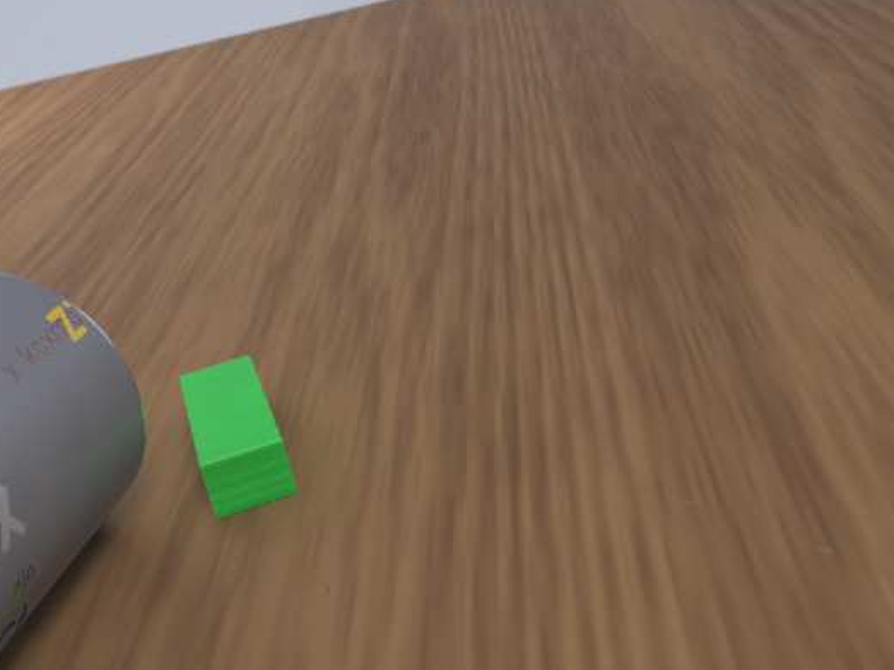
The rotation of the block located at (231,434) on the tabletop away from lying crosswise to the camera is 74 deg.
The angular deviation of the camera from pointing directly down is 67 deg.
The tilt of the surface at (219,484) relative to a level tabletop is 90 deg.
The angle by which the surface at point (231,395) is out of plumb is 90 deg.
